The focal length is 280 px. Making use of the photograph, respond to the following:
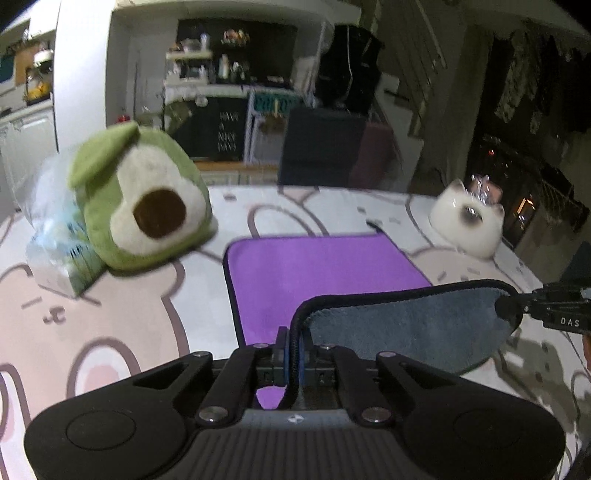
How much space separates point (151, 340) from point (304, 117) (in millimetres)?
1047

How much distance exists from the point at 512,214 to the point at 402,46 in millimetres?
1890

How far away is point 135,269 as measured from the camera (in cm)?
31.7

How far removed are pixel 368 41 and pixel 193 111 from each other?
53.28 inches

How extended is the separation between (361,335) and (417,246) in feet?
1.180

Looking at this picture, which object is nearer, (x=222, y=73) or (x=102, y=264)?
(x=102, y=264)

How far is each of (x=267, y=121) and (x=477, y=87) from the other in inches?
89.69

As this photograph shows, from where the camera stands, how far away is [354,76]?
1584 mm

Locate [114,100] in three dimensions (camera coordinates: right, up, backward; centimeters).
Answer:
(-129.9, 122.3, -138.9)

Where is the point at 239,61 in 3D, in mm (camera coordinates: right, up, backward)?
(-390, 1470, -1511)

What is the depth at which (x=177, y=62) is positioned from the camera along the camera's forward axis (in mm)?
1379

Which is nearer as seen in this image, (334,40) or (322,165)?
(322,165)

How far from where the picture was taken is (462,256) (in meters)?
0.487

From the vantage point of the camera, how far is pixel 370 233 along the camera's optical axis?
0.469 metres

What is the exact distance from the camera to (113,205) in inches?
10.28

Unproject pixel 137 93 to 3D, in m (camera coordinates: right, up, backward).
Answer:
(-1.268, 1.424, -1.617)

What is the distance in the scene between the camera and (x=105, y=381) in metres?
0.201

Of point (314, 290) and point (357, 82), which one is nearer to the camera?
point (314, 290)

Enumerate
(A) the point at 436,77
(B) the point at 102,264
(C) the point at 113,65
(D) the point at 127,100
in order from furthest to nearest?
1. (A) the point at 436,77
2. (D) the point at 127,100
3. (C) the point at 113,65
4. (B) the point at 102,264

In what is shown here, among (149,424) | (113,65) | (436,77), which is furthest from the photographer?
(436,77)

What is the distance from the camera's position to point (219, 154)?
6.189 ft

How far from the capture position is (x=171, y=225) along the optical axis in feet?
1.024

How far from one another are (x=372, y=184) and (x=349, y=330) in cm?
219.5
